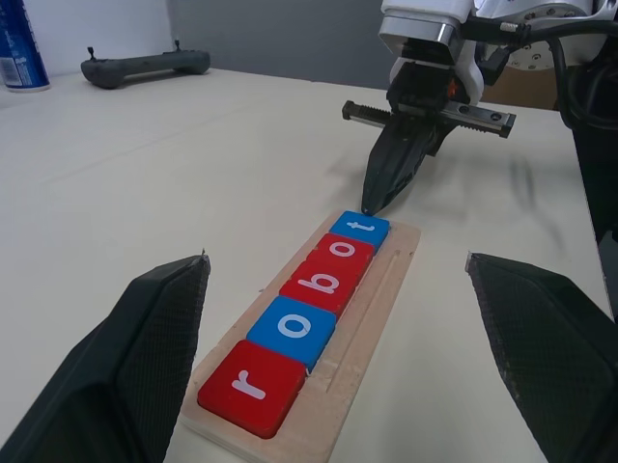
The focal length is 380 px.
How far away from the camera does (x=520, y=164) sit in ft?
1.181

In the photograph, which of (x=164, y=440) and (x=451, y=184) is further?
(x=451, y=184)

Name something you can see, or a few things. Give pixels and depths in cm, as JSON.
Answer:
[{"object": "wooden tray", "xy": [372, 317], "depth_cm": 18.1}]

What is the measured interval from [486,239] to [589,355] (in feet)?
0.657

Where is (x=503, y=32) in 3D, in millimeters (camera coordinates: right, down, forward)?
(105, -110, 205)

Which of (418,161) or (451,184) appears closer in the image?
(418,161)

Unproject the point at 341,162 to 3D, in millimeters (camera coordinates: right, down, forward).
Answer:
(29, -65, 350)

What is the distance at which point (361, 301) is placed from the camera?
0.189m

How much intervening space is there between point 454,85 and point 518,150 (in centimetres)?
17.2

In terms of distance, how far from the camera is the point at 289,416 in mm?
136

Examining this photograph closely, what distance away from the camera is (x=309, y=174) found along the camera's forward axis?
1.074 feet

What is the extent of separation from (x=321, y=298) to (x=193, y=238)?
0.100 meters

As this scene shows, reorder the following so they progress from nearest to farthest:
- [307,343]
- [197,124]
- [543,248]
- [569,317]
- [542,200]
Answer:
1. [569,317]
2. [307,343]
3. [543,248]
4. [542,200]
5. [197,124]

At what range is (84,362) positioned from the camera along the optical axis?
0.060 meters

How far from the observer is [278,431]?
13.1cm

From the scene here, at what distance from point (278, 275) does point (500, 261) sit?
0.133 meters

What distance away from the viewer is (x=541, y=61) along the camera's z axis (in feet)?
0.949

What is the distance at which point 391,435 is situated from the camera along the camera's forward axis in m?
0.136
